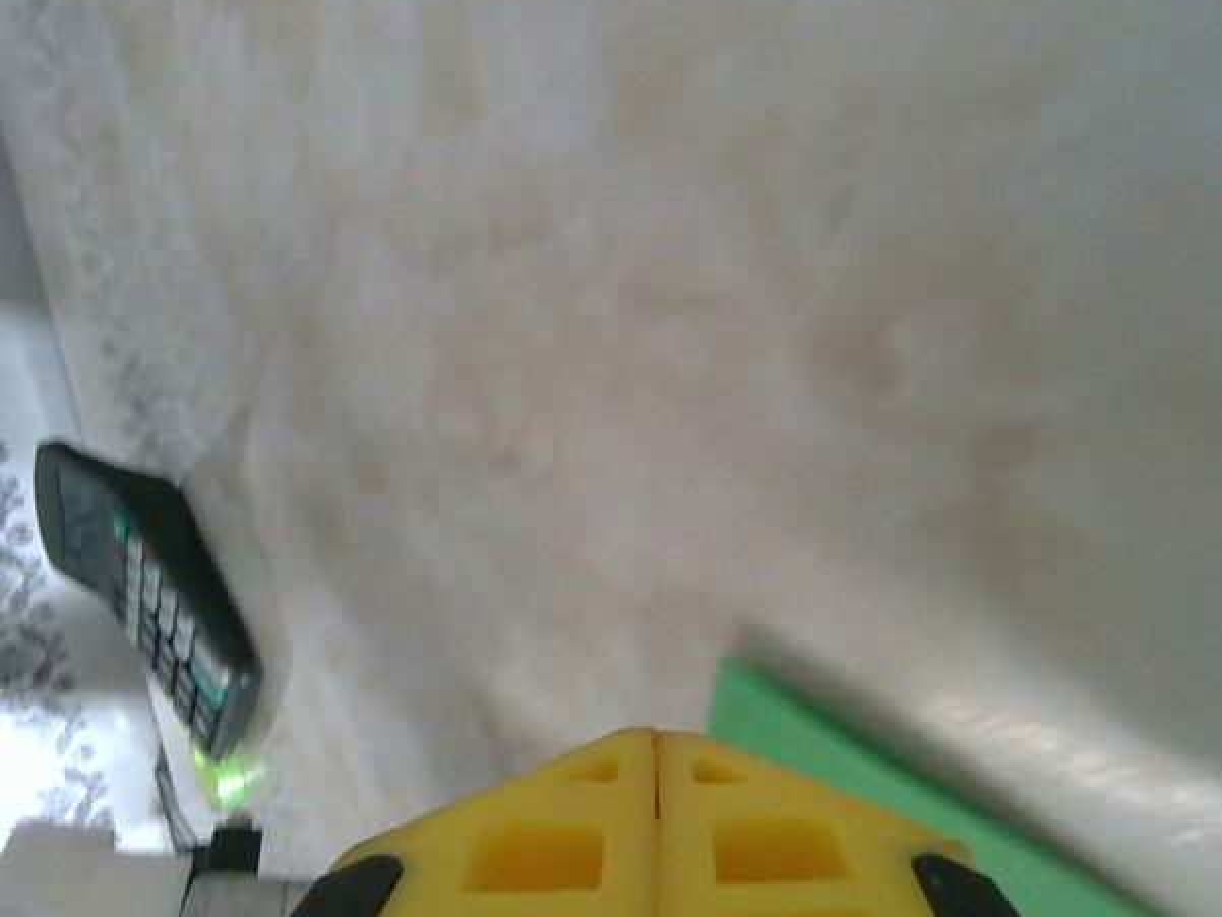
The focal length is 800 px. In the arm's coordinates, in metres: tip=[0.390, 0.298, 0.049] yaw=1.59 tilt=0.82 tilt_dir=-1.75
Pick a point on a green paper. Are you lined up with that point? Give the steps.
Green paper: pixel (1064, 903)
Going straight down, the gripper lands at: (835, 657)
Offset right in the picture ≈ 0.036 m
Offset up in the picture ≈ -0.020 m
Picture right, in the arm's axes = (cos(yaw), sin(yaw)) = (cos(1.59), sin(1.59)) = (-0.019, 1.000)
Picture up, in the arm's axes = (-sin(yaw), cos(yaw)) = (-1.000, -0.019)
Move = offset right × picture right + offset up × picture up = 0.036 × (-0.019, 1.000) + (-0.020) × (-1.000, -0.019) = (0.019, 0.036) m
Target = tip + move = (0.390, 0.298) + (0.019, 0.036) = (0.409, 0.334) m
Length of the move = √(0.019² + 0.036²) = 0.041 m
Lined up (within 0.02 m)? 0.041 ≥ 0.02, so no
